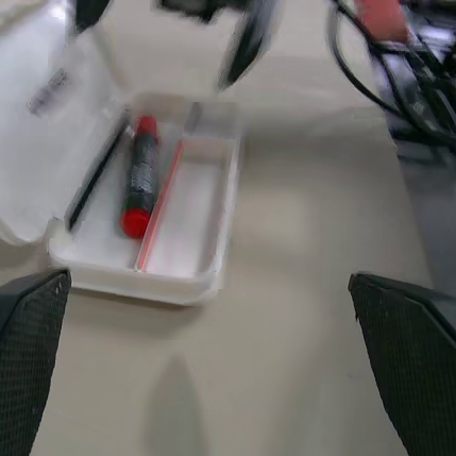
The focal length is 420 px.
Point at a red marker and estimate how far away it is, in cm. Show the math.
Location: (139, 170)
Edge pixels: (128, 175), (158, 180)
Span in the image = √((158 − 128)² + (180 − 175)²) = 30 px
Actual span ≈ 1.9 cm
Distance from the camera = focal length × actual span / span in the image = 420 × 1.9 / 30 = 26.6 cm
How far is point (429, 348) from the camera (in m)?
0.07
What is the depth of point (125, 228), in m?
0.23
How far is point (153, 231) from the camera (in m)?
0.23
